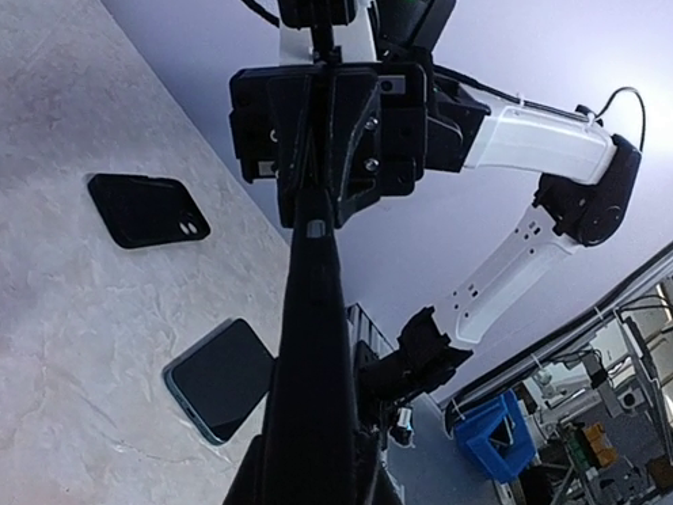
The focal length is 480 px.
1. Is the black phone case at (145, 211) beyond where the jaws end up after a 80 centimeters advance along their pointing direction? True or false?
false
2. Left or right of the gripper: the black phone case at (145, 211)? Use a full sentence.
To line up with the black phone case at (145, 211), the gripper must shift left.
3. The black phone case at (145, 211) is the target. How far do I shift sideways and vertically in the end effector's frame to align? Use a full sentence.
The in-plane displacement from the gripper axis to the black phone case at (145, 211) amounts to 15.1 centimeters to the left and 10.6 centimeters down.
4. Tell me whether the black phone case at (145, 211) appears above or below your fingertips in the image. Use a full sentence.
In the image, the black phone case at (145, 211) is above the fingertips.
